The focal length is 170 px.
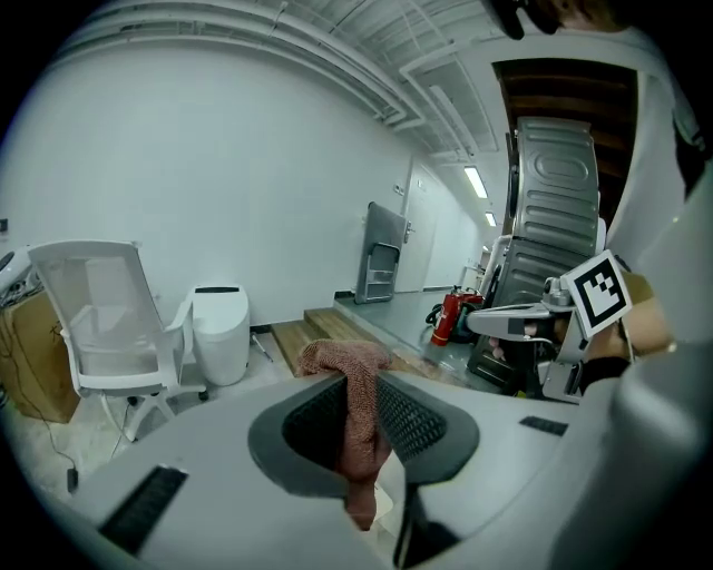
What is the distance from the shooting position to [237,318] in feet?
2.65

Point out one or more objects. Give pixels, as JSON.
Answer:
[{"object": "rust-brown towel", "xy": [359, 434]}]

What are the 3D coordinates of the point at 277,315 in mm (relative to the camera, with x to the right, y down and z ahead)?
(-795, 270, 1529)

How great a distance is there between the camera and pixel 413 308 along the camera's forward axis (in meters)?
2.09

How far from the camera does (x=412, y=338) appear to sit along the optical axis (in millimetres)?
1308

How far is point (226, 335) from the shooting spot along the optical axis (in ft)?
2.29

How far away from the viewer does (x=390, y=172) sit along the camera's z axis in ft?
6.24

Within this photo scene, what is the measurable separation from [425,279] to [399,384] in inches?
133.00

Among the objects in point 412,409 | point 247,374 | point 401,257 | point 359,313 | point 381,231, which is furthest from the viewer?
point 401,257

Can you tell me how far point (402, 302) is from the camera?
2311 millimetres

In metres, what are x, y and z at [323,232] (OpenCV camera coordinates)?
(-0.357, -0.553, 1.594)

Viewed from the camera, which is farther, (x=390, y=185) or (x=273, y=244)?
(x=390, y=185)

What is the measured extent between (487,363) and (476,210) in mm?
5384

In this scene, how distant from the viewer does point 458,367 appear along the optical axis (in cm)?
97.8

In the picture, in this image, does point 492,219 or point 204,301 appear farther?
point 492,219

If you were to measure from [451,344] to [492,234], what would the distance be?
19.358 ft

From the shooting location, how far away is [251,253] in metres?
1.22

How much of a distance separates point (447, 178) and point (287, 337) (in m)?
3.83
